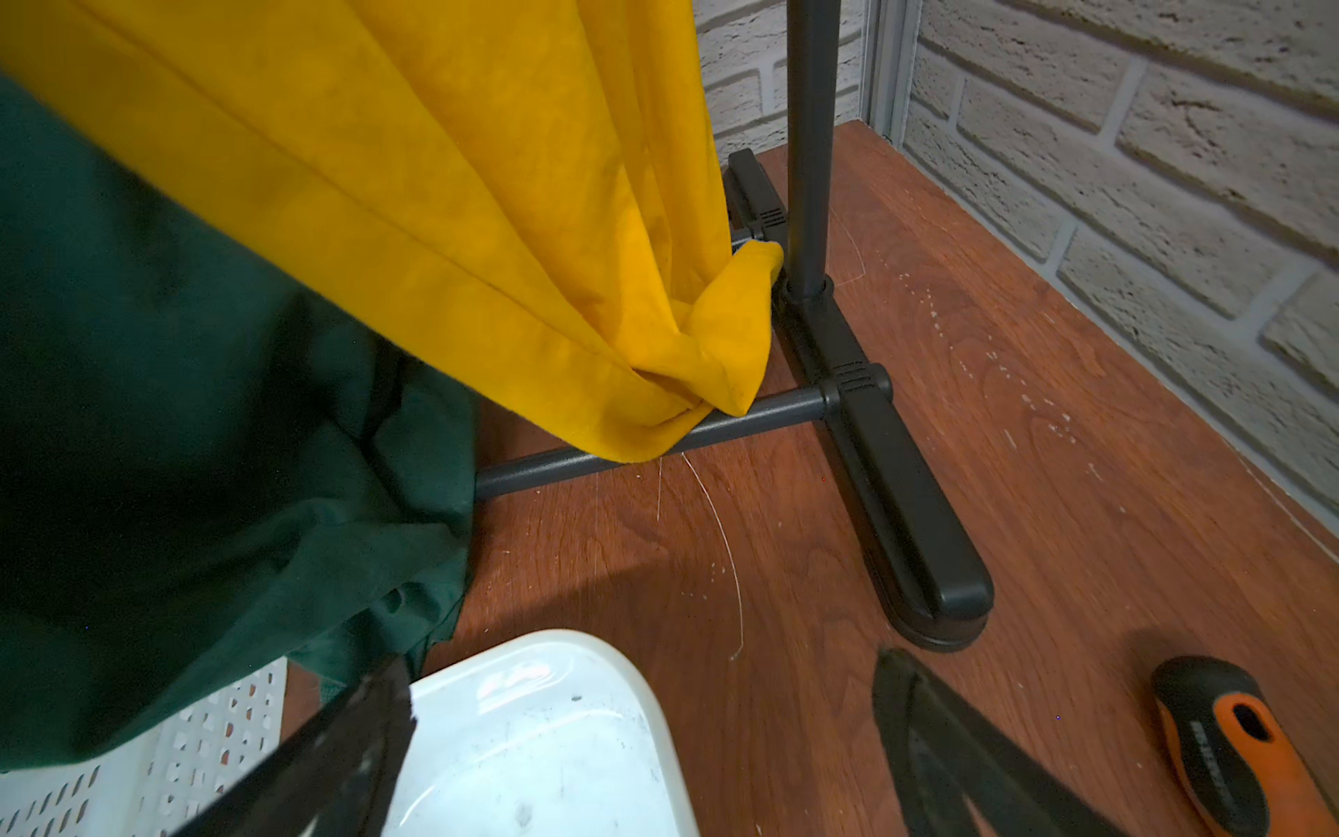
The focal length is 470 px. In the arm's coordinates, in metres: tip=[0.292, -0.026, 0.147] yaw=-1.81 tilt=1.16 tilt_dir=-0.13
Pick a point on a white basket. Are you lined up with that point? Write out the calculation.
White basket: at (141, 789)
Spot straight below the gripper: (728, 755)
Error right in the image: about -0.210 m
Error up in the image: about -0.013 m
Image right, in the arm's axes = (cos(yaw), sin(yaw)) = (cos(-1.81), sin(-1.81)) = (-0.237, -0.972)
Image up, in the arm's axes = (-sin(yaw), cos(yaw)) = (0.972, -0.237)
Move = error right * image right + error up * image up = -0.210 * (-0.237, -0.972) + (-0.013) * (0.972, -0.237) = (0.037, 0.207) m
New position = tip + move = (0.292, -0.026) + (0.037, 0.207) = (0.329, 0.181) m
Length of the move = sqrt(0.037^2 + 0.207^2) = 0.210 m
Lined up (within 0.02 m)? 0.210 >= 0.02, so no
